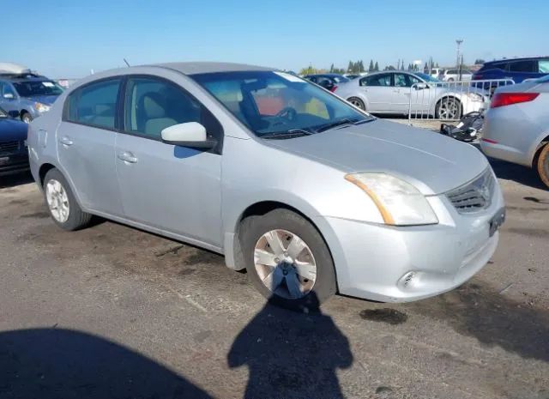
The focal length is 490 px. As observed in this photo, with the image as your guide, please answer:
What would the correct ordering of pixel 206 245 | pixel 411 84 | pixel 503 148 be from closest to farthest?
pixel 206 245 → pixel 503 148 → pixel 411 84

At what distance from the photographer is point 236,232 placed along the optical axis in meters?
3.48

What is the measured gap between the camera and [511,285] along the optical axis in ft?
11.7

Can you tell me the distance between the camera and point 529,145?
586 centimetres

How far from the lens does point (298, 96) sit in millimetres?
4262

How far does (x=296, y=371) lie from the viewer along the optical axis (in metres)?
2.71

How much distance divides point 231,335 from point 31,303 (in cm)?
164

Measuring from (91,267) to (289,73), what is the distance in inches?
101

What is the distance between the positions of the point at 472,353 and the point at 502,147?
13.1 ft

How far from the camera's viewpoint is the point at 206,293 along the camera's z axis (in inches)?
144

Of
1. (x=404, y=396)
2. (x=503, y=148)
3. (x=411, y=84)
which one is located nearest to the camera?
(x=404, y=396)

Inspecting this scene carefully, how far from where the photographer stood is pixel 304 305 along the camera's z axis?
3258mm

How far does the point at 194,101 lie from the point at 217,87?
0.74 ft

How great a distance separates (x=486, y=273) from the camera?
12.3ft

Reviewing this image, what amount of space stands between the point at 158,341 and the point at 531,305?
246 cm

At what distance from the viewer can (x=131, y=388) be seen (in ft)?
8.59

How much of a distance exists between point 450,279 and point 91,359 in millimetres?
2219

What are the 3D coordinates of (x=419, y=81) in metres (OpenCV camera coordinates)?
(4.16, -3.41, 14.07)

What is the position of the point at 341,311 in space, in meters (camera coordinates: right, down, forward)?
(0.46, 0.76, 3.31)

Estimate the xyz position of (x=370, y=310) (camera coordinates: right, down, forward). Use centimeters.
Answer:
(65, 75, 332)

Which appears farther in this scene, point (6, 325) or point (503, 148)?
point (503, 148)

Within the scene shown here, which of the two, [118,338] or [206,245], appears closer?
[118,338]

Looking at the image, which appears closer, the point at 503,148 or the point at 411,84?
the point at 503,148
